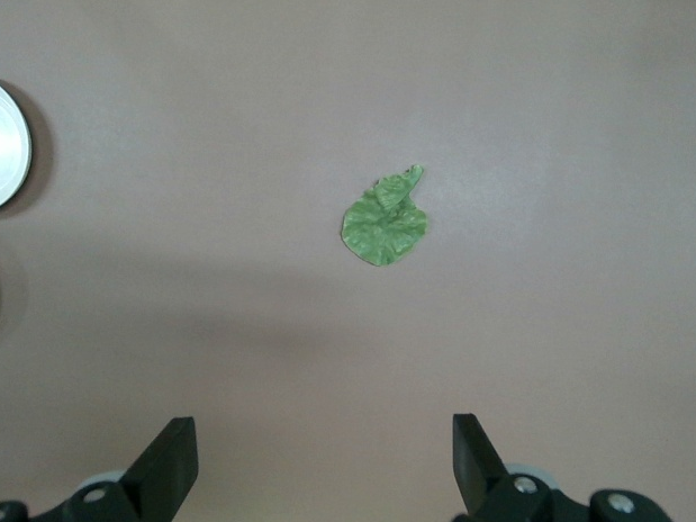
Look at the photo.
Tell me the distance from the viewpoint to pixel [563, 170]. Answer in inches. The estimated depth of pixel [563, 170] from the camera is 23.1 inches.
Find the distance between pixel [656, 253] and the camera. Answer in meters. Relative to the camera, pixel [656, 253] sits at a depth of 0.591 meters.
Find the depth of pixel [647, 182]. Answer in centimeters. The estimated depth of pixel [647, 182] from the camera is 58.3 centimeters.
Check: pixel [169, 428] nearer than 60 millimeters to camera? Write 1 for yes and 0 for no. 0
